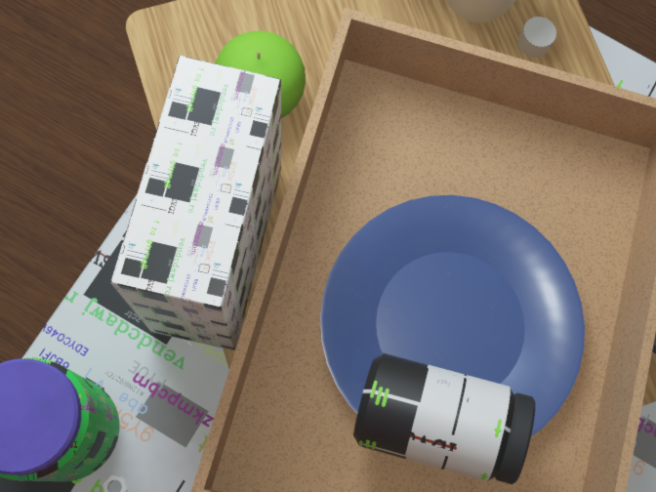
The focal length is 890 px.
Which sits further from the lens, the jar near column 444, row 420 or the cap near column 537, row 37? cap
For this image, determine the depth of the plate near column 455, row 301. [mm] A rough figure will do. Digits only. 738
I'm wondering how far pixel column 127, row 218 is from the plate near column 455, row 301. [mm] A rough figure will do. Digits only. 282
Which of pixel column 523, row 446 and pixel column 339, row 45 is at the greater distance from the camera? pixel column 339, row 45
What is the distance between the camera and pixel column 279, row 302 in mm? A rough figure will do. Digits only. 734
Estimate depth: pixel column 226, row 458. [mm] A rough figure will do. Digits only. 700
